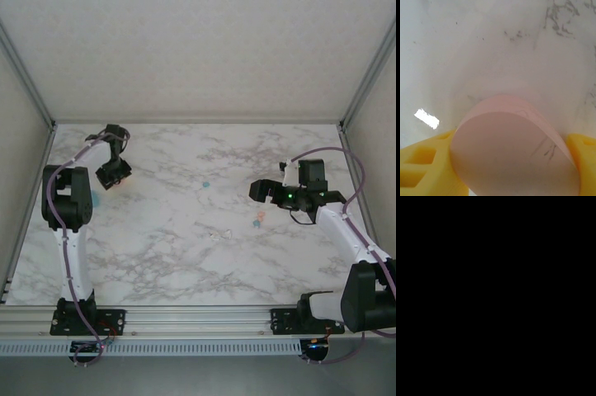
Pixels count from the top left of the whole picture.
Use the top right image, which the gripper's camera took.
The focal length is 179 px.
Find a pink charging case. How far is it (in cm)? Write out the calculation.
Pixel: (510, 150)
Edge pixels: (450, 145), (565, 145)
Span in pixels = 565 - 450 = 115 px
True span: about 4.6 cm
Distance from the camera = focal length * true span / span in pixels = 179 * 4.6 / 115 = 7.2 cm
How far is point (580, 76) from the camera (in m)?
0.08
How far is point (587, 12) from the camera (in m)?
0.07
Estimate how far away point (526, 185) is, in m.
0.07
